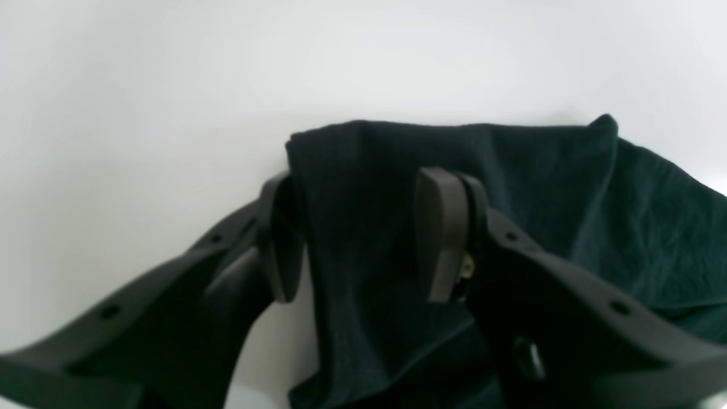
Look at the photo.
(1) Work out how far the surface at (277,329) is from the camera's viewpoint. Answer in m.
Solution: 0.126
(2) the depth at the surface at (633,289), in m?
Solution: 0.149
(3) Say the depth of the surface at (455,82). Answer in m.
Solution: 0.140
(4) Is the distance from the camera to the surface at (276,328) smaller than the distance from the camera to the surface at (539,88)? (yes/no)
Solution: yes
(5) Need depth of the surface at (260,56) from the camera. Answer in m.
Solution: 0.118
(6) From where this photo was taken, how far away is the surface at (80,199), in m?
Solution: 0.104
